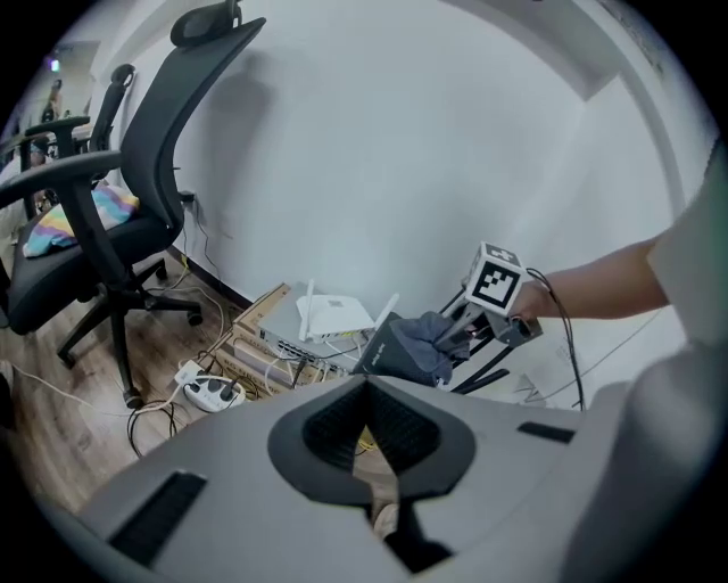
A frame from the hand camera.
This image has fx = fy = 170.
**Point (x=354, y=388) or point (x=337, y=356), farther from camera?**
point (x=337, y=356)

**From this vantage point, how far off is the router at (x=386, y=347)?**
37.1 cm

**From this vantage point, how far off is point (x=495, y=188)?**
31.9 cm

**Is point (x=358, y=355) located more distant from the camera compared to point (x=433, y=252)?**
nope

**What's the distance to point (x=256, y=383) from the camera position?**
38.0 cm

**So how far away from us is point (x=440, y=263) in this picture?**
44.4 cm

